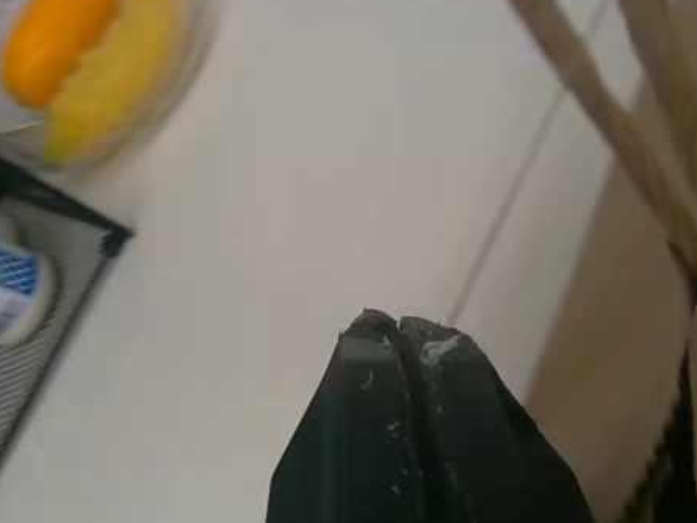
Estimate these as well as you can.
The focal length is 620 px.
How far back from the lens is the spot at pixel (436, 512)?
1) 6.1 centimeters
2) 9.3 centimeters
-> 1) 6.1 centimeters
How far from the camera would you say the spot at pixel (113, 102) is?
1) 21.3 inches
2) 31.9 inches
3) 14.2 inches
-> 3) 14.2 inches
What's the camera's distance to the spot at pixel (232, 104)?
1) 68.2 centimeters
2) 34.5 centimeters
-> 2) 34.5 centimeters
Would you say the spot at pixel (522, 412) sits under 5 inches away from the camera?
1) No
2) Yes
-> 2) Yes
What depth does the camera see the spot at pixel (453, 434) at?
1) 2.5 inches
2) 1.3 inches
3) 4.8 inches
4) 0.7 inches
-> 1) 2.5 inches
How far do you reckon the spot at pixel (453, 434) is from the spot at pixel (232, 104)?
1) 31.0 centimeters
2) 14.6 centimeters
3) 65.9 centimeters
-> 1) 31.0 centimeters
